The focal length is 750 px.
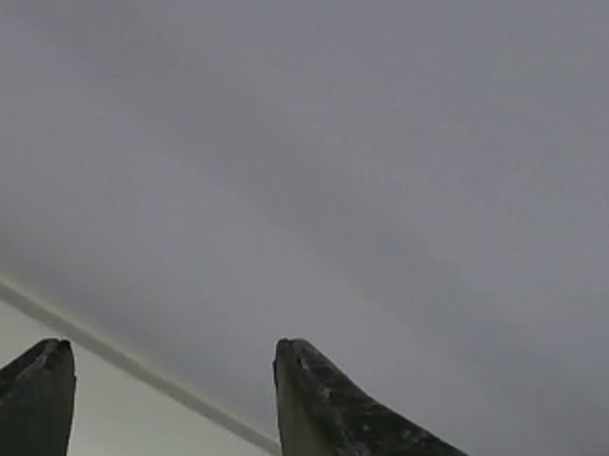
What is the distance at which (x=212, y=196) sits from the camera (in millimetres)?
680

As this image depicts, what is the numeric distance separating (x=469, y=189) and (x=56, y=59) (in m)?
0.384

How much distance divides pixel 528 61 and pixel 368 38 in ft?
0.447

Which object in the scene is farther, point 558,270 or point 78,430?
point 558,270

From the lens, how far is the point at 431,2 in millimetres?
600

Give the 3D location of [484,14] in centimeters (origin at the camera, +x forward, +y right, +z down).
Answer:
(61.2, 13.7, -16.6)

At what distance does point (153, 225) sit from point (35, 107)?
0.156 meters

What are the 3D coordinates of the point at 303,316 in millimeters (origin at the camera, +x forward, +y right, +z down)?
(788, -3, 94)

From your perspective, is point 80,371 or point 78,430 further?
point 80,371

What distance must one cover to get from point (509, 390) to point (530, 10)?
0.467 m

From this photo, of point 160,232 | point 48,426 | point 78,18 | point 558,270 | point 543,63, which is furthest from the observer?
point 558,270

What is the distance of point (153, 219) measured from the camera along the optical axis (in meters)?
0.686

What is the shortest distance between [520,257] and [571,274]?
0.065 m

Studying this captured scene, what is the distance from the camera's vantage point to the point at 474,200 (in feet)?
2.370

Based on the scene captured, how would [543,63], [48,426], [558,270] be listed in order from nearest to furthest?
[48,426]
[543,63]
[558,270]

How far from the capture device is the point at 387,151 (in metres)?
0.676

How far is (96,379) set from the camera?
0.688m

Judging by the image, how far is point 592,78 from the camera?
66.2 cm

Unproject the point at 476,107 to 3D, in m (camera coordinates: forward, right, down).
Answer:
(0.662, 0.143, -0.101)

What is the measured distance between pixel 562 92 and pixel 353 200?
196 millimetres

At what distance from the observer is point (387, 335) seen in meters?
0.821

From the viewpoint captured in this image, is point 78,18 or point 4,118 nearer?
point 78,18

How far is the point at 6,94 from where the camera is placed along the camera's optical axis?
0.589 meters
